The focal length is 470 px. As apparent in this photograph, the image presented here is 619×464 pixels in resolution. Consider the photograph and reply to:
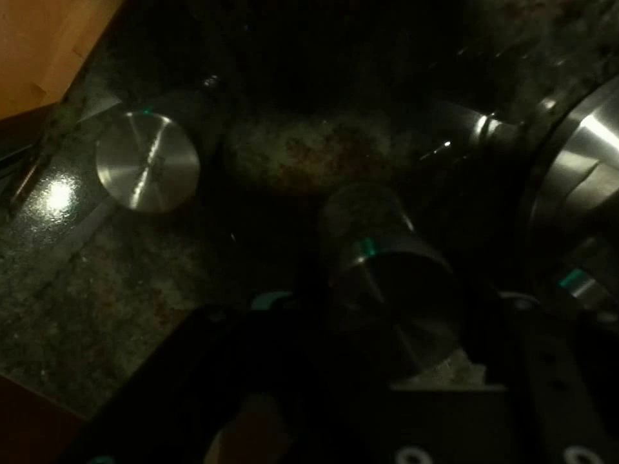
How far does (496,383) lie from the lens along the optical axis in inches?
4.87

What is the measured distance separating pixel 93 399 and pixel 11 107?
1.09 m

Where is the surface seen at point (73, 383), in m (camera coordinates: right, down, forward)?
(-0.177, 0.114, 0.348)

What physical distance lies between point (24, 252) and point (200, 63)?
0.564 ft

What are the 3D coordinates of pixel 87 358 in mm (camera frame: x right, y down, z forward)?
(-163, 93, 341)

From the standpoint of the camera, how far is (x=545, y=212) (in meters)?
0.28

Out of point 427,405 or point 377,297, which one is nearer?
point 427,405

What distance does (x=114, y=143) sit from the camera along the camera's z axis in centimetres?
19.1

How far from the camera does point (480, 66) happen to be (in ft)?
0.90

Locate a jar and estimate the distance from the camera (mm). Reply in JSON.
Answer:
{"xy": [380, 274], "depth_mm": 140}

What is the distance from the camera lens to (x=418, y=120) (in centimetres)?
28.5

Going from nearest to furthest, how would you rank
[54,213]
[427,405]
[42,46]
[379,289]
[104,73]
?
[427,405], [379,289], [104,73], [54,213], [42,46]

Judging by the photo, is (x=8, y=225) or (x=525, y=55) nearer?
(x=525, y=55)

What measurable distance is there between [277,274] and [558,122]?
19.8 centimetres

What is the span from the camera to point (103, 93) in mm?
270

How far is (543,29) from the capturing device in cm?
27.0

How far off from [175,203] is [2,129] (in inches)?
23.76

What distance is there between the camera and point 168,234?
0.31m
